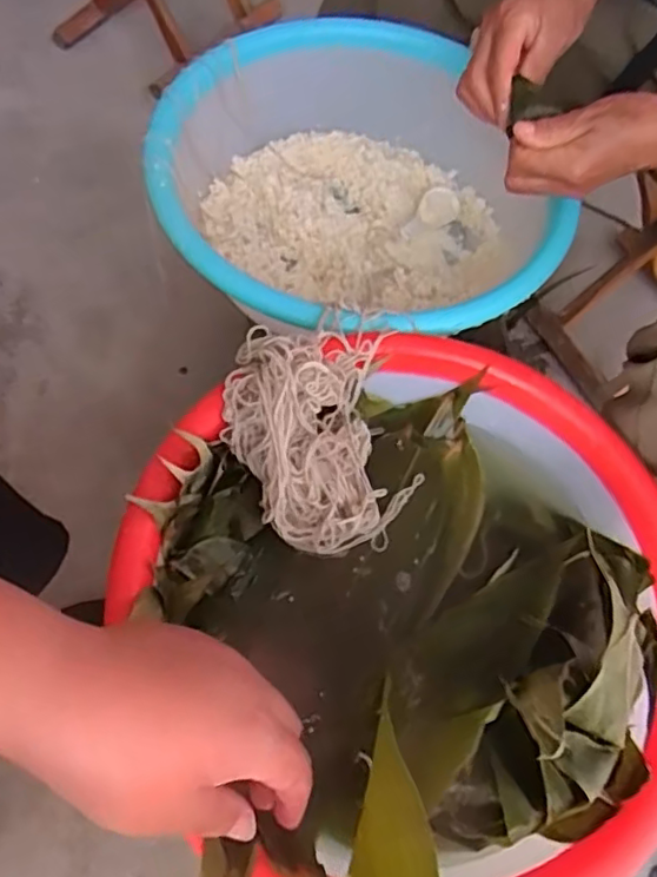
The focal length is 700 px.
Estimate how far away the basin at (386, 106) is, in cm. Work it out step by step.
Edge pixels: (149, 202), (581, 205)
True size ~ 38.8 cm
Size in pixels = sqrt((581 - 149)**2 + (205 - 202)**2) = 432 px
Distance = focal length * true size / size in pixels = 700 * 38.8 / 432 = 62.9 cm
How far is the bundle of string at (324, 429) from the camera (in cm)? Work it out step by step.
Edge pixels: (323, 332), (321, 556)
True size ~ 15.3 cm
Size in pixels = sqrt((323 - 321)**2 + (556 - 332)**2) = 224 px
Distance = focal length * true size / size in pixels = 700 * 15.3 / 224 = 47.8 cm
